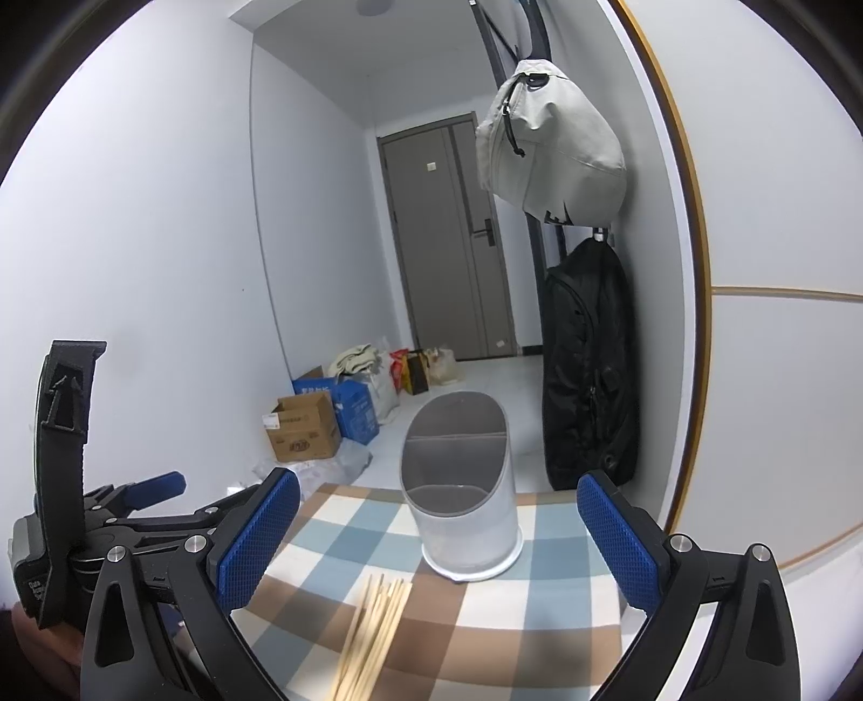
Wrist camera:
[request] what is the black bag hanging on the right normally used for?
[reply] it's used for carrying or storing things.
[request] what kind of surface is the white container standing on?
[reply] a checkered cloth
[request] what depth is the holder seen at (464, 518) at
Use mm.
[reply] 268
[request] What is the distance between the camera and the chopsticks seen at (372, 631) in mm?
[reply] 245
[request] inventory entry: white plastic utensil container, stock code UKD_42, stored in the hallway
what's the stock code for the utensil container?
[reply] UKD_42
[request] Judging by the image, how wide do you think the holder seen at (464, 518) is in mm?
[reply] 104
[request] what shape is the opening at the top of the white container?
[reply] a slanted oval
